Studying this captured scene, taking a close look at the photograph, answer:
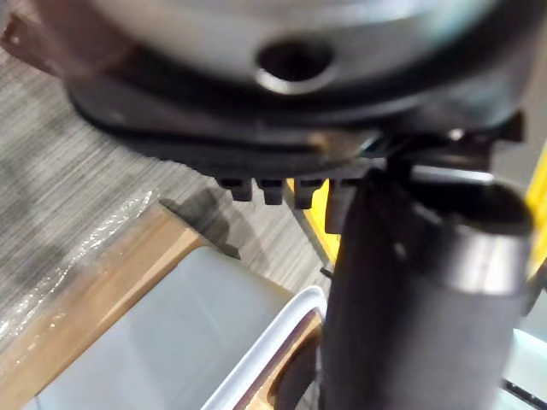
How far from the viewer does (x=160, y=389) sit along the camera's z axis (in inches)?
15.17

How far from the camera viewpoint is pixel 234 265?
49.4 cm

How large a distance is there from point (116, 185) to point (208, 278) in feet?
1.246

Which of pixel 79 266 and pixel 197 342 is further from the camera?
pixel 79 266

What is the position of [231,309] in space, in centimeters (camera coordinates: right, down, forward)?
(-9.0, 15.1, 42.7)

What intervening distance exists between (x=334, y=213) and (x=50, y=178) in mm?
690

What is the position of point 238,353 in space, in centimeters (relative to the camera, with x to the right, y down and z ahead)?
(-6.9, 19.5, 37.2)

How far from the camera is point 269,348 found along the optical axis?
36.1cm

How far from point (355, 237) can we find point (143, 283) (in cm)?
61.0

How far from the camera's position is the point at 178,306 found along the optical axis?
1.581 ft

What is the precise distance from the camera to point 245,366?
0.350m

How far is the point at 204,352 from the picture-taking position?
15.62 inches

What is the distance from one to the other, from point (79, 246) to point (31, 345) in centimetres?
24.6

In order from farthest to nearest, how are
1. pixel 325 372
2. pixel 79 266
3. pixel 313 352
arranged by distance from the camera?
pixel 79 266
pixel 313 352
pixel 325 372

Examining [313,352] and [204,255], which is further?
[204,255]

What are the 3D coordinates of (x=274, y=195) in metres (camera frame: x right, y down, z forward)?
(-0.005, -0.012, 0.125)

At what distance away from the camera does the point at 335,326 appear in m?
0.065

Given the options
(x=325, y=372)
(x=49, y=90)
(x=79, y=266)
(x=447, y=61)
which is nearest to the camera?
(x=447, y=61)

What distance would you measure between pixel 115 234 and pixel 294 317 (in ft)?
1.845

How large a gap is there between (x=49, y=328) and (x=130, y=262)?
0.796 ft

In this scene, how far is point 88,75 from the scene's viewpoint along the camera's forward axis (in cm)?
4.4

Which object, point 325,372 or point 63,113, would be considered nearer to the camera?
point 325,372

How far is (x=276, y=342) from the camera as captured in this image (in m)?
0.365
